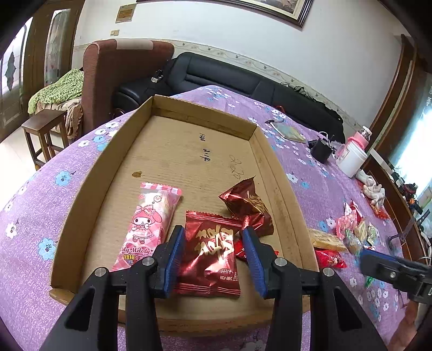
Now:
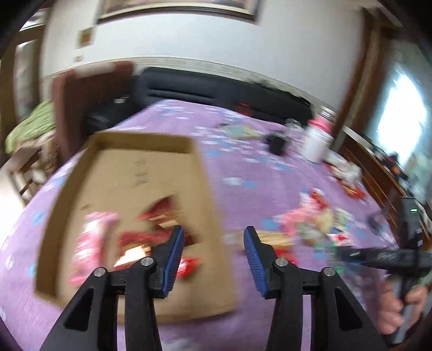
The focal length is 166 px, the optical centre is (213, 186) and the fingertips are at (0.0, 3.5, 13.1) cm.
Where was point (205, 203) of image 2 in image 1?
[280, 194]
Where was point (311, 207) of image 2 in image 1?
[352, 217]
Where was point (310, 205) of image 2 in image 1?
[351, 215]
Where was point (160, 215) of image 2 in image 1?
[242, 198]
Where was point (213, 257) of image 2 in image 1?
[294, 251]
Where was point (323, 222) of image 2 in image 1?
[360, 233]
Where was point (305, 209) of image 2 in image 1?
[348, 218]
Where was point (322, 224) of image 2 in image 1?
[360, 235]
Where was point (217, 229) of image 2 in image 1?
[301, 223]
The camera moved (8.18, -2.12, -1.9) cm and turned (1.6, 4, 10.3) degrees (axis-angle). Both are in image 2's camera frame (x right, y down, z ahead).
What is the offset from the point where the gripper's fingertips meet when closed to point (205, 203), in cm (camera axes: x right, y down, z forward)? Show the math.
Match in image 1: (280, 194)
Lens distortion: small
With the camera's turn undone = (280, 194) rotated by (-1.6, -4, -10.3) degrees = (268, 188)
Shift in x = 268 - 205 = 63 px
Pixels from centre = 268 - 213 = 55 px
Depth = (focal length * move right - pixels from centre * move ahead) / shift = (166 * 8.18 - 55 * (-1.9)) / 63 = (1357.88 - (-104.5)) / 63 = 1462.38 / 63 = 23.2 cm
Right of the camera = (x - centre x) * depth / focal length = (205 - 213) * 23.2 / 166 = -1.1 cm
Down from the camera = (y - centre y) * depth / focal length = (203 - 186) * 23.2 / 166 = 2.4 cm
From the fingertips = (right, down, depth) - fingertips = (-1.1, 2.4, 23.2) - (0.0, 3.5, 13.1) = (-1.1, -1.1, 10.1) cm
Between the fingers? no
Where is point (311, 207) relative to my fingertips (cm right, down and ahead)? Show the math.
Match in image 1: (352, 217)
Lens distortion: too large to triangulate
Depth by eye ~ 27.1 cm
Right of the camera ~ 18.4 cm
Down from the camera ~ 4.0 cm
From the fingertips = (right, down, depth) - fingertips = (18.4, 4.0, 27.1) - (0.0, 3.5, 13.1) = (18.4, 0.5, 14.0) cm
Between the fingers? no
